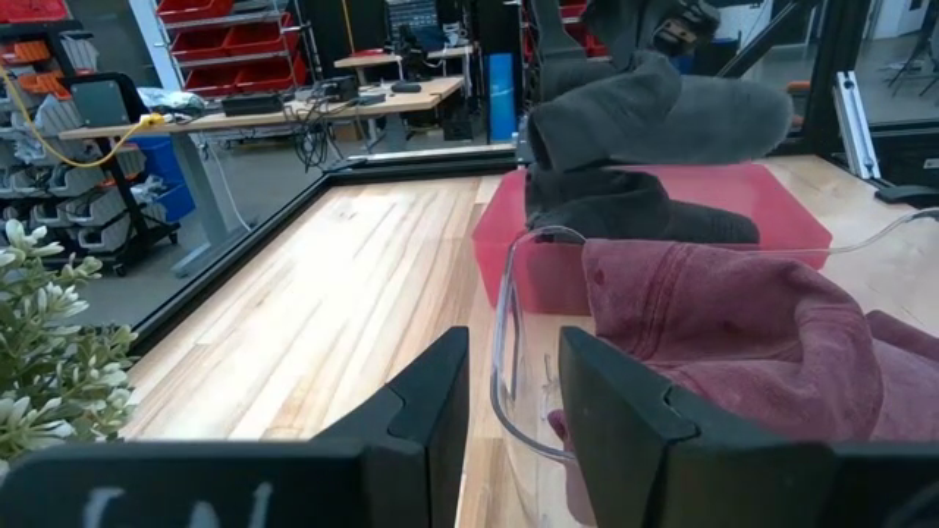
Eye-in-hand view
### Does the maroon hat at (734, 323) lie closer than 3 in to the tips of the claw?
nope

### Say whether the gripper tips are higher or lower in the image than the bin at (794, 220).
lower

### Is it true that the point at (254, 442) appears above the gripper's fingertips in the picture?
nope

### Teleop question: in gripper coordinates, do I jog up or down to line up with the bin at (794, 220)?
down

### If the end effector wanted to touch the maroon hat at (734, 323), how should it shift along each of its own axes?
4.6 in to the right, 1.9 in down, 4.4 in forward

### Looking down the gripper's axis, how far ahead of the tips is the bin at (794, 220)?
approximately 10.9 in

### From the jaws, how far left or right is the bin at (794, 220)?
9.8 in to the right

